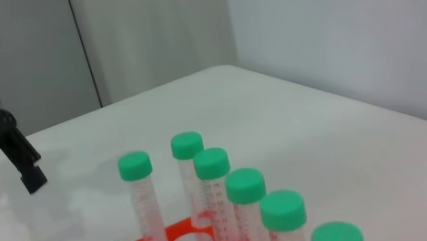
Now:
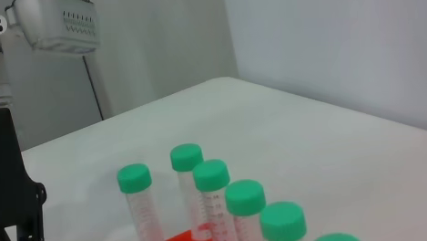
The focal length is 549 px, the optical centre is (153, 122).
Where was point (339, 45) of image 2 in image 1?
[340, 34]
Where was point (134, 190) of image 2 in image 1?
[134, 178]
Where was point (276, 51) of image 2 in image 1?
[276, 40]
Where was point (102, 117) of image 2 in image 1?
[101, 104]
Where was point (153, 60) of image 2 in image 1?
[153, 48]
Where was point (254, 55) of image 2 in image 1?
[254, 43]
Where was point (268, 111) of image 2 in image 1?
[268, 100]
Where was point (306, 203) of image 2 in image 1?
[305, 191]
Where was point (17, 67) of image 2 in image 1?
[16, 53]
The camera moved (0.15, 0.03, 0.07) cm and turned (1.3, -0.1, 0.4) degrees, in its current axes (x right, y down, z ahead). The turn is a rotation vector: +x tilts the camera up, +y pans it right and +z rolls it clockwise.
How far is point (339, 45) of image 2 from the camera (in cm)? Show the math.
Match in image 1: (340, 34)
Lens distortion: small
With the camera's turn undone = (340, 34) rotated by (-1.3, 0.1, -0.4) degrees = (340, 45)
Shift in x = 340 − 339 = 1 px, too small to triangulate
Estimated depth ≈ 63.8 cm
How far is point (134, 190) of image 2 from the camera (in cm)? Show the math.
Match in image 1: (134, 178)
Lens distortion: small
With the camera's turn undone = (134, 178) rotated by (-1.3, 0.1, -0.4) degrees = (135, 191)
Shift in x = 135 − 134 = 1 px, too small to triangulate
Estimated depth ≈ 34.5 cm
